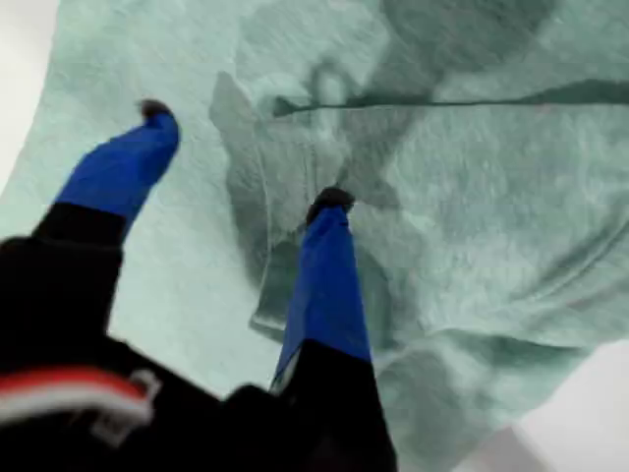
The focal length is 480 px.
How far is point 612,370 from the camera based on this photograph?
0.184 meters

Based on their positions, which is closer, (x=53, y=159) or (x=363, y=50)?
(x=363, y=50)

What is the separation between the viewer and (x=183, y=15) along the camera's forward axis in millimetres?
198

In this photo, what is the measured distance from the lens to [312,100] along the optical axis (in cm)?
18.2

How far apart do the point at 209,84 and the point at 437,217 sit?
111 millimetres

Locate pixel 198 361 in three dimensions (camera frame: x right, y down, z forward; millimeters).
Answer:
(-65, 71, 275)

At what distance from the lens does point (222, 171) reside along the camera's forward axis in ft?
0.718

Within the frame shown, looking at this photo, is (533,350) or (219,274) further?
(219,274)

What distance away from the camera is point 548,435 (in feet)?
0.670

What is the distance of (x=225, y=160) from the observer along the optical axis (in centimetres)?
21.6

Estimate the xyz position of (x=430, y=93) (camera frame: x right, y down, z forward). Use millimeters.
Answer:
(40, -48, 165)

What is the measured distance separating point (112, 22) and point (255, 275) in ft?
0.429

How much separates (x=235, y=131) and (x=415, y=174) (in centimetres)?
8.5

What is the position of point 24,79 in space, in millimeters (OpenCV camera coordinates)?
(-150, -82, 254)

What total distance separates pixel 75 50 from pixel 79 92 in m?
0.020

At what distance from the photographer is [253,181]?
0.698 ft

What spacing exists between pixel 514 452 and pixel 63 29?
0.283 m

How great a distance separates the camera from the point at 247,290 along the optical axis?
9.41 inches

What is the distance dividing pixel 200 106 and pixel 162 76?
0.022 m

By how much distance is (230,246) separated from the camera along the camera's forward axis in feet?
0.765

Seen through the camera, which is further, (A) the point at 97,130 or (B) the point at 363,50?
(A) the point at 97,130
